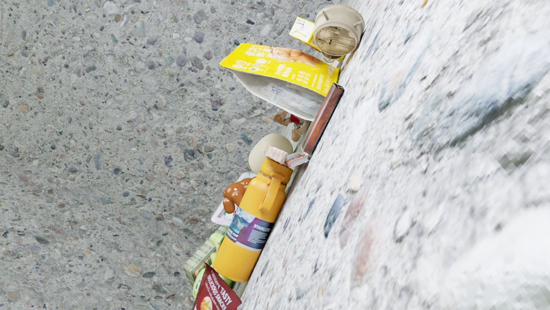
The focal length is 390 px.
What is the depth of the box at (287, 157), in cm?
74.4
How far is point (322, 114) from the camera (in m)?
0.672
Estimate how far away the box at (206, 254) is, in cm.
115.3
